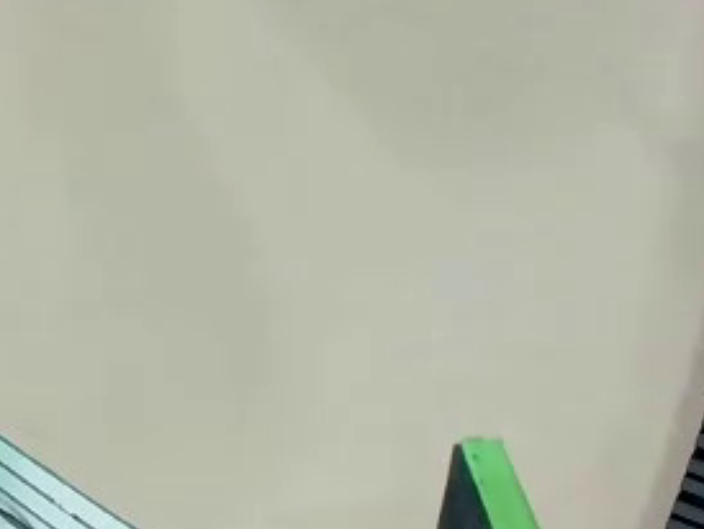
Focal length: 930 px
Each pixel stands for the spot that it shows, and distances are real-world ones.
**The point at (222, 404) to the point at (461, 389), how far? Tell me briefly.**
approx 12.4 cm

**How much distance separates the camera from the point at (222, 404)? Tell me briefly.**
I'd say 41.6 cm.

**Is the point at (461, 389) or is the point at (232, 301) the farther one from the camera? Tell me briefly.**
Probably the point at (232, 301).

